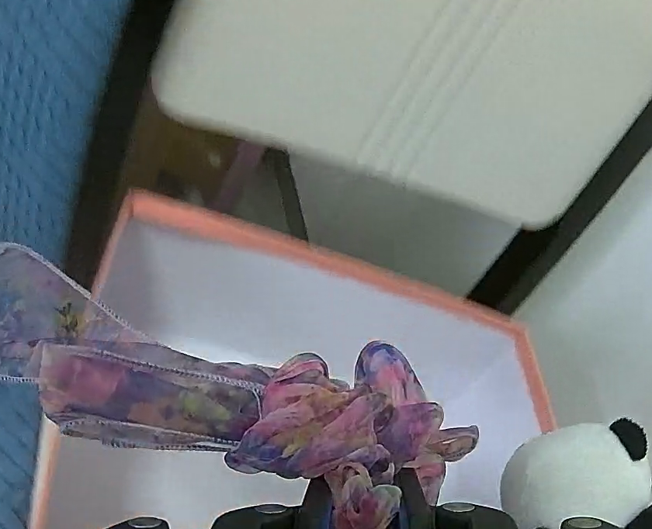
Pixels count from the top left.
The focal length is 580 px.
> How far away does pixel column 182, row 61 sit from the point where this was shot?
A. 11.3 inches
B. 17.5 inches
A.
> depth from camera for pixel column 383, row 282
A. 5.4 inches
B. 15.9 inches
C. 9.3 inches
B.
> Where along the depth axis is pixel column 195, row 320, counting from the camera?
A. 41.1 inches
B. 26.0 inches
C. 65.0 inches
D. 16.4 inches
D.
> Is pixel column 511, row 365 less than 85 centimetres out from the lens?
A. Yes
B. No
A.
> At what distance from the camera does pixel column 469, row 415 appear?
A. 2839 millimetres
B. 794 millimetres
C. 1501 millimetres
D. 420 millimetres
D.
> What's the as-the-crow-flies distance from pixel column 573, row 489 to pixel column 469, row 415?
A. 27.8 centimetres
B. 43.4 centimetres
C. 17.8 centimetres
A.
